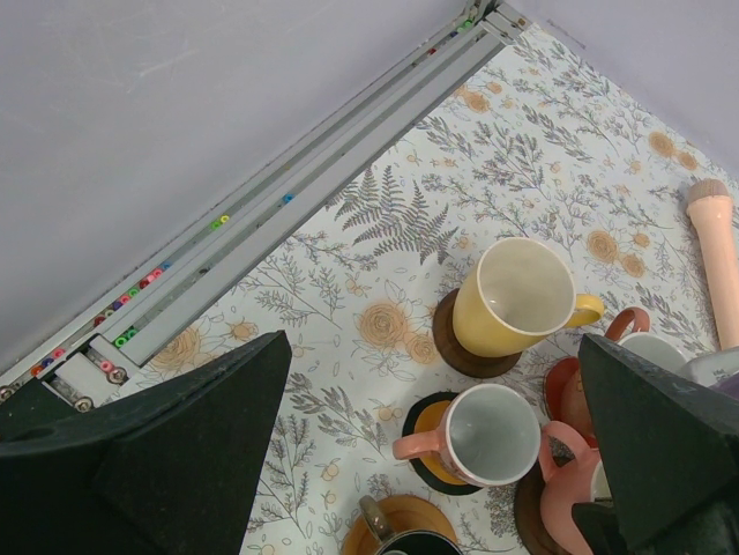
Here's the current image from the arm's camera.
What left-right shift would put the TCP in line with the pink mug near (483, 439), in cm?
From here, 3.8 centimeters right.
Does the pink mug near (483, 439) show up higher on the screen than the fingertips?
No.
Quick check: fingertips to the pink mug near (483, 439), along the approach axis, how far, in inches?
3.2 inches in the pointing direction.
